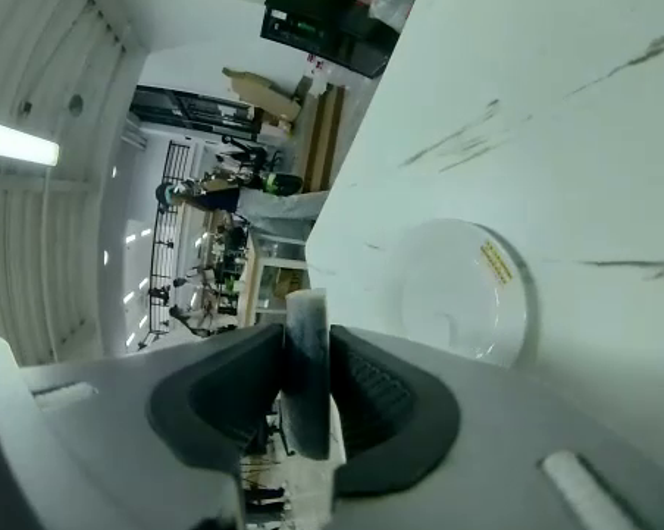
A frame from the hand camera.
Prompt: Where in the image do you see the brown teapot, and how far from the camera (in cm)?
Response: Not in view

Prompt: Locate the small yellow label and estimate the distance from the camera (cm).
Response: (x=495, y=265), 15.5 cm

